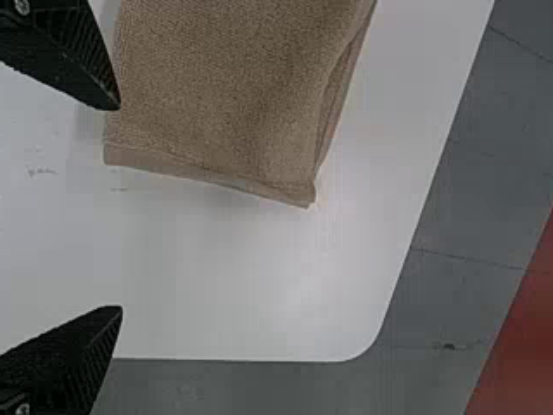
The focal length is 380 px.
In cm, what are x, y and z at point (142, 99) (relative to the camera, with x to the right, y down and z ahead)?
(-8.8, -7.1, 24.4)

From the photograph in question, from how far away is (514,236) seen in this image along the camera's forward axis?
162.4 centimetres

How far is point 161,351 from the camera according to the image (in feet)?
1.01

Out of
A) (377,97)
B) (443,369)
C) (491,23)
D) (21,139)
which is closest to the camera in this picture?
(21,139)

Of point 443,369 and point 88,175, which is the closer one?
point 88,175

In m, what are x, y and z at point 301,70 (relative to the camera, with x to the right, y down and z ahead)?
(0.018, -0.098, 0.267)

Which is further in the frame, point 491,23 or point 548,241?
point 548,241

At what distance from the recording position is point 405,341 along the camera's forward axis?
5.120ft

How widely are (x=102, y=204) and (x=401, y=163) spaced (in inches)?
9.79

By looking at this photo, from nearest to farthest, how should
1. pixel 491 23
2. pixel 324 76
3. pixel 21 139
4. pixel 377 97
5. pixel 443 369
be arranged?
pixel 21 139 → pixel 324 76 → pixel 377 97 → pixel 491 23 → pixel 443 369

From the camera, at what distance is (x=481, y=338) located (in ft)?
5.68

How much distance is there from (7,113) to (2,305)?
131 millimetres

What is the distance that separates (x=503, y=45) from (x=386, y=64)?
4.388ft

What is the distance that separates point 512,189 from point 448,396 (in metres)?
1.00

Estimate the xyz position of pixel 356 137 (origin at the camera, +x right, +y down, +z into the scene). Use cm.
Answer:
(6.7, -5.9, 31.4)

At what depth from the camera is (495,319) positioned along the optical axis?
5.669ft

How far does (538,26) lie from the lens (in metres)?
1.37

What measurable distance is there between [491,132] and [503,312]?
2.838 feet

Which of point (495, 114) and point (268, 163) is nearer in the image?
point (268, 163)

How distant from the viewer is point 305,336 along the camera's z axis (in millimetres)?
353

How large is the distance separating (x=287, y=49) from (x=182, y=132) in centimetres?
9.5

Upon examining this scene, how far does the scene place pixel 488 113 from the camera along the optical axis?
1.39 metres

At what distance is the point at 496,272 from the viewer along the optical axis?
5.398ft
